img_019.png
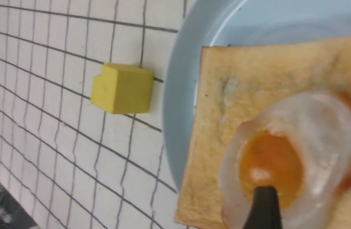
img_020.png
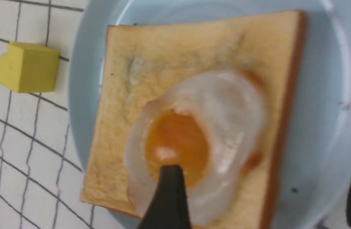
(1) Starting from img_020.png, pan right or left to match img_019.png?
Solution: left
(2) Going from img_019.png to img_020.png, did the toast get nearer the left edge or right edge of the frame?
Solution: left edge
